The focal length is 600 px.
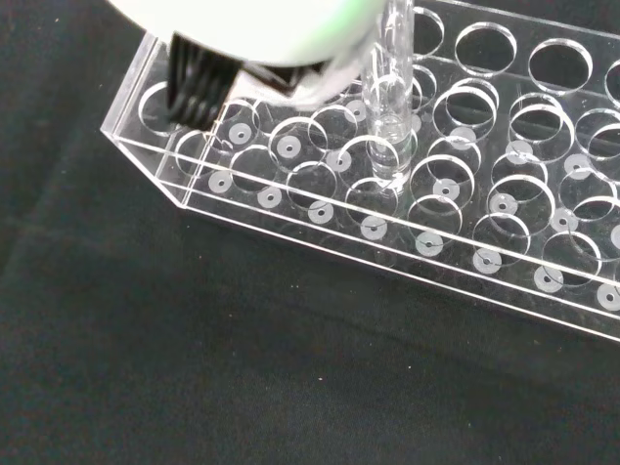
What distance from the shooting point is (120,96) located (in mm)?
205

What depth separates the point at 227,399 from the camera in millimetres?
241

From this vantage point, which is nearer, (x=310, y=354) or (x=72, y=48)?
(x=310, y=354)

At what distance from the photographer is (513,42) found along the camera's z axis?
7.76 inches

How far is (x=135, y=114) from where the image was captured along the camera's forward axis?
0.682ft

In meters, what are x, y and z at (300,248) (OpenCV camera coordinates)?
(-0.004, 0.007, 0.256)

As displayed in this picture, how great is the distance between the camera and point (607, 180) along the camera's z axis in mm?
244

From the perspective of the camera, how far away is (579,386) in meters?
0.227

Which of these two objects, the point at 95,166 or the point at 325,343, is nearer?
the point at 325,343

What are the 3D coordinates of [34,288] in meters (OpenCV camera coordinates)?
(-0.121, 0.025, 0.266)

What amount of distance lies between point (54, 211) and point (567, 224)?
224 millimetres

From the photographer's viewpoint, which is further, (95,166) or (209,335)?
(95,166)

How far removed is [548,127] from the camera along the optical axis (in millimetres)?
253

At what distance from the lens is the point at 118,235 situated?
0.882ft

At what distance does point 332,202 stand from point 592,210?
10.5cm

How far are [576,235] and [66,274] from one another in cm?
21.6

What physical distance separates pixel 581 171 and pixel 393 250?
8.9 centimetres

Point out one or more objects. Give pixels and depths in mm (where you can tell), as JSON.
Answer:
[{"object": "clear rack", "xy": [487, 281]}, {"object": "test tube", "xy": [391, 115], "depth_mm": 200}]
